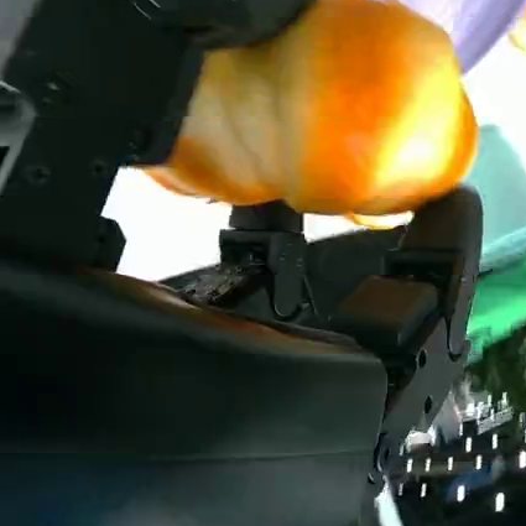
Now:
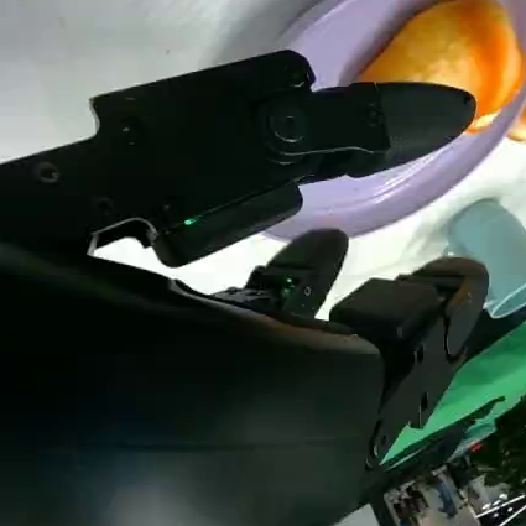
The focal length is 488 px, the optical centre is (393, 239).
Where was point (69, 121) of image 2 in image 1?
out of view
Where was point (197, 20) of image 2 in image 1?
out of view
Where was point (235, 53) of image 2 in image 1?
out of view
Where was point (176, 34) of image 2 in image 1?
out of view
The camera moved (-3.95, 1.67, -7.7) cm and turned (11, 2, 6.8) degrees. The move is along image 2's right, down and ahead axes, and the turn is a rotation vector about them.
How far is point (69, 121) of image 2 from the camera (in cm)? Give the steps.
Same point in image 1: out of view, so can't triangulate
Estimated depth ≈ 20.1 cm
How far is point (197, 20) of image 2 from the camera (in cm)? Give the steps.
Same point in image 1: out of view, so can't triangulate
Estimated depth ≈ 19.4 cm
